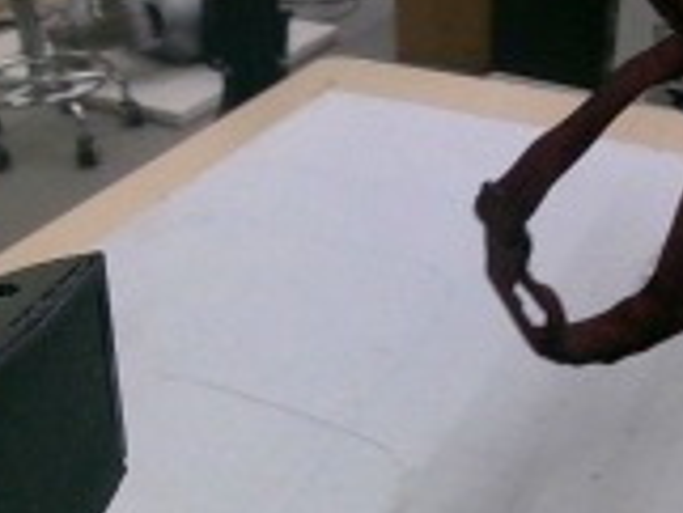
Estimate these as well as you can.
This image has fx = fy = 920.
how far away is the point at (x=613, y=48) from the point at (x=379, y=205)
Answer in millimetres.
around 1809mm
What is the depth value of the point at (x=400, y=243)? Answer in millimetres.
around 515mm
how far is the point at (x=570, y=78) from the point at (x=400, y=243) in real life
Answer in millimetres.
around 1890mm
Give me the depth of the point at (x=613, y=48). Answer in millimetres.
around 2176mm
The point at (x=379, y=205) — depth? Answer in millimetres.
around 550mm
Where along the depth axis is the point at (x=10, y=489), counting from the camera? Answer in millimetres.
around 76mm
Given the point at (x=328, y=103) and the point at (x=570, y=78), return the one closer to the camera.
the point at (x=328, y=103)
